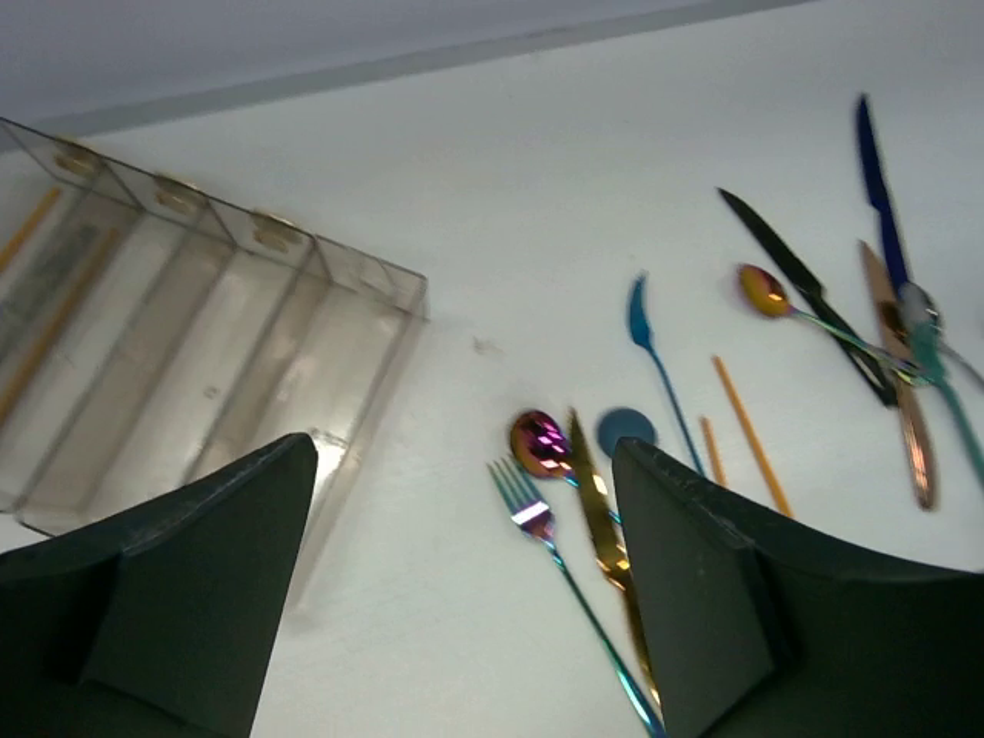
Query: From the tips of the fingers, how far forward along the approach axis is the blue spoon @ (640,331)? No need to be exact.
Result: About 23 centimeters
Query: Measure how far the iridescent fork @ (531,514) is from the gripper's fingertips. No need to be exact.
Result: About 26 centimeters
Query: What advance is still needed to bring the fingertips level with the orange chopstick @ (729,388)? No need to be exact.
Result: About 19 centimeters
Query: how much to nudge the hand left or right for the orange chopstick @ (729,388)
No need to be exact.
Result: Right 18 centimeters
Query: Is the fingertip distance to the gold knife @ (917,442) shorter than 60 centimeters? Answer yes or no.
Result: Yes
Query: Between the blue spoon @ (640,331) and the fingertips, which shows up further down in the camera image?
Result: The fingertips
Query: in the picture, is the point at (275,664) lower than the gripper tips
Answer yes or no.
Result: Yes
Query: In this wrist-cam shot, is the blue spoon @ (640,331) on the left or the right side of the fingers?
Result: Right
